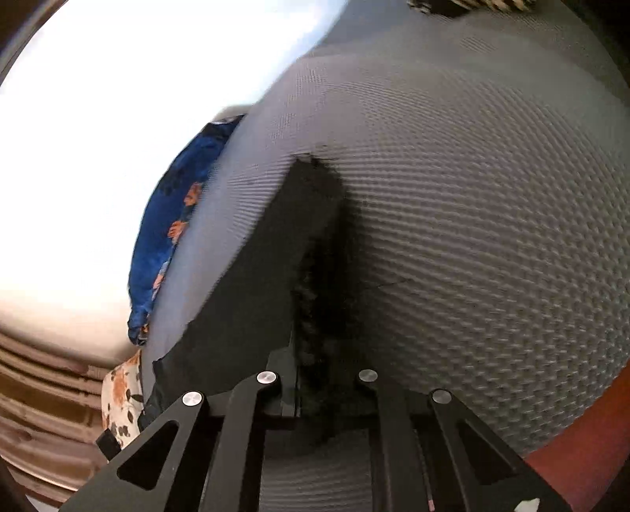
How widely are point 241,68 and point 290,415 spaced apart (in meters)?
0.591

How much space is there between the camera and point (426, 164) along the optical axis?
4.98 inches

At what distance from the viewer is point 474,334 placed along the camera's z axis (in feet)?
0.290

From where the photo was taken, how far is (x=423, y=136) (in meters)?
0.132

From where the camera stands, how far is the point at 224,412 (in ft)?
0.214

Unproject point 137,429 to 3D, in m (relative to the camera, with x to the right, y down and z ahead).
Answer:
(-0.677, 0.634, 0.583)

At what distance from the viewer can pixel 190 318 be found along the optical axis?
34.3 cm

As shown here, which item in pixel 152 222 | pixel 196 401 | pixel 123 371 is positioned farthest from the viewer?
pixel 123 371

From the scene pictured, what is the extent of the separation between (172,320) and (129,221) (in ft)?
1.106

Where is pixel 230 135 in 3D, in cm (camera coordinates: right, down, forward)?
(-17.7, -27.8, 44.6)

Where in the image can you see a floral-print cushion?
[118,394]

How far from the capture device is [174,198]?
0.471 meters

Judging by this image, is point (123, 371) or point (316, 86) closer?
point (316, 86)

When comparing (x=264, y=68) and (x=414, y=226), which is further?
(x=264, y=68)

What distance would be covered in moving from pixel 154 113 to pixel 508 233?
0.629 m

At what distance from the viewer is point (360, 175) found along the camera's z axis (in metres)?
0.162

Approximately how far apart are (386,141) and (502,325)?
0.140 metres

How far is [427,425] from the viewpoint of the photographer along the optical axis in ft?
0.197
